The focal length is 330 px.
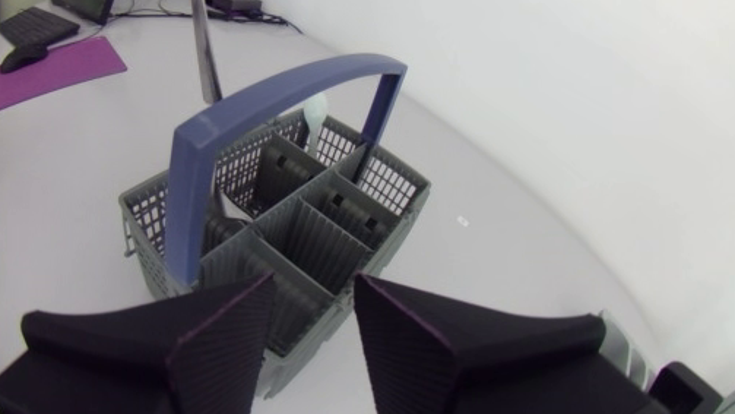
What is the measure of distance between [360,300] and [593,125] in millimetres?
662

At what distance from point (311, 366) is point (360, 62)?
242mm

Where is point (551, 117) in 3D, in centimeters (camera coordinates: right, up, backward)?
(38.4, 17.5, -59.1)

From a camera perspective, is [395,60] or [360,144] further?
[360,144]

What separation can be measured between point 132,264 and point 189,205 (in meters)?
0.208

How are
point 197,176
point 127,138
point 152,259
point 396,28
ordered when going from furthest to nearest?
point 396,28 > point 127,138 > point 152,259 > point 197,176

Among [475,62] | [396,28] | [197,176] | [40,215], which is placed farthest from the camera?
[396,28]

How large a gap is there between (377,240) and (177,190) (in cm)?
18.8

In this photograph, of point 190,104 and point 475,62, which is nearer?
point 190,104

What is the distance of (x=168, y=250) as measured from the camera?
14.1 cm

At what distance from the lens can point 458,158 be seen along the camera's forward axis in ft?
2.087

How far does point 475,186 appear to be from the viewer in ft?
1.919

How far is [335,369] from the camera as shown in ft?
0.882

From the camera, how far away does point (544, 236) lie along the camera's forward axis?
563 mm

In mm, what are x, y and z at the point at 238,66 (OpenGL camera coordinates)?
(-256, 288, -599)

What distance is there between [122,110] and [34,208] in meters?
0.222

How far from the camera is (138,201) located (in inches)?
7.14

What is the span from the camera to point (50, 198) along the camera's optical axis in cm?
24.6

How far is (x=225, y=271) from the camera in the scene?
19.8 cm

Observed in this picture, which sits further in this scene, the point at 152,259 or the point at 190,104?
the point at 190,104

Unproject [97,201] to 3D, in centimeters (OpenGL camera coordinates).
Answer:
(-29.3, 0.3, -27.5)

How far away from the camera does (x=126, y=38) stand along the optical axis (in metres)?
0.551

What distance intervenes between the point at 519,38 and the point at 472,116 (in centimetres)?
20.8
